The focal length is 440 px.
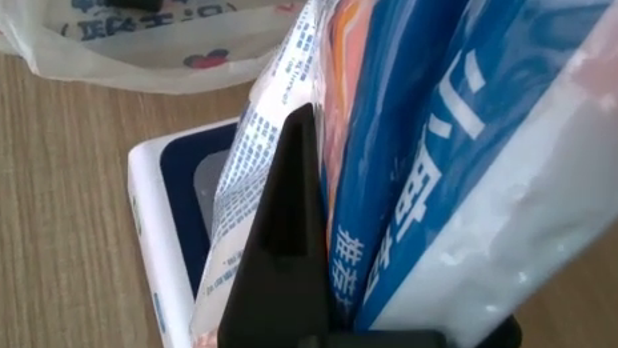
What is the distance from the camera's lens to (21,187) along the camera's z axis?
0.212m

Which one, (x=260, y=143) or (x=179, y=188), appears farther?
(x=179, y=188)

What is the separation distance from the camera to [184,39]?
10.53 inches

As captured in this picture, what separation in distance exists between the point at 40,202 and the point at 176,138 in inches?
2.89

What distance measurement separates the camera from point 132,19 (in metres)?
0.266

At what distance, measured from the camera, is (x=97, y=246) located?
8.44 inches

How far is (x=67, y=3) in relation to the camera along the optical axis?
0.850 feet

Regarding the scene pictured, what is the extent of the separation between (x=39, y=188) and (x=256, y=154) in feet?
0.464

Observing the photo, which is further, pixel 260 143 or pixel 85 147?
pixel 85 147

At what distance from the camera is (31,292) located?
19.9 centimetres

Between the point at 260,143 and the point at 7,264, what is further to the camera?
the point at 7,264

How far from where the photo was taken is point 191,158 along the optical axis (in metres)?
0.224

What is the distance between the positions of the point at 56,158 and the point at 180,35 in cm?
10.5

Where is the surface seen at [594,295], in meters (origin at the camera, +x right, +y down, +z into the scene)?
(0.194, 0.082, 0.304)

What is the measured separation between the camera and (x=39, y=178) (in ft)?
0.709

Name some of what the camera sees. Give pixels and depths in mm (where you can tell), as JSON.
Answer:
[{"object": "pouch", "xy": [472, 122]}, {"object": "scanner", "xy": [176, 219], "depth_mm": 214}]

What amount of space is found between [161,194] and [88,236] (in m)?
0.042

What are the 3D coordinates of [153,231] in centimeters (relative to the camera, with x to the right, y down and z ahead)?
(-7.6, 2.8, 21.1)
